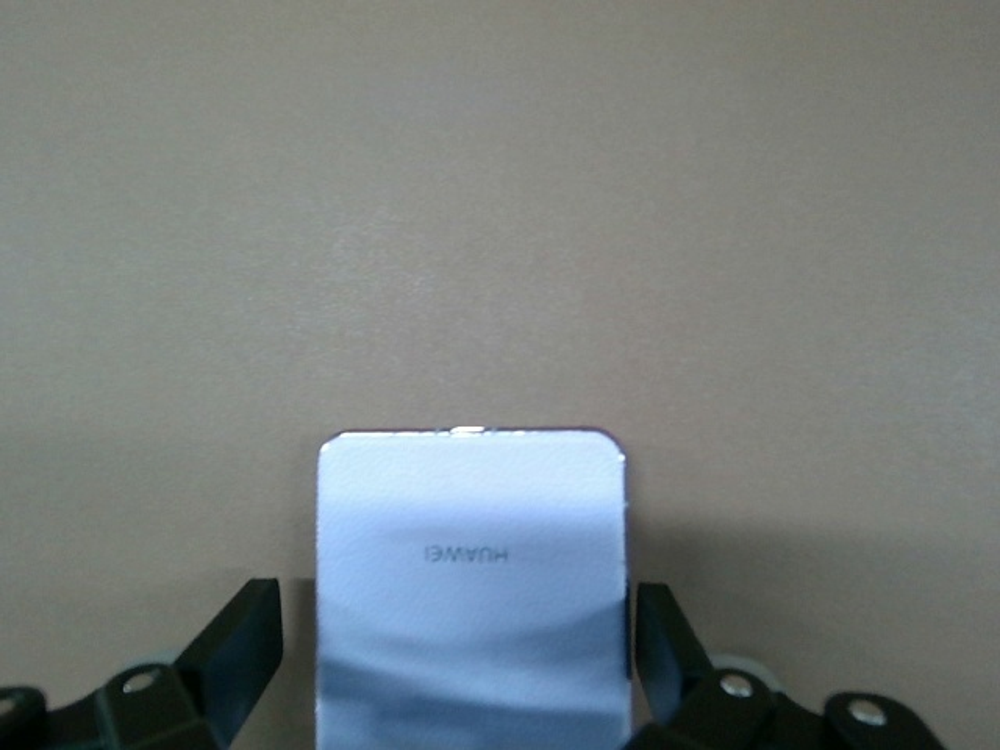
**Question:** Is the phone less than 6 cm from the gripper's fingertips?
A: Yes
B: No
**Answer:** A

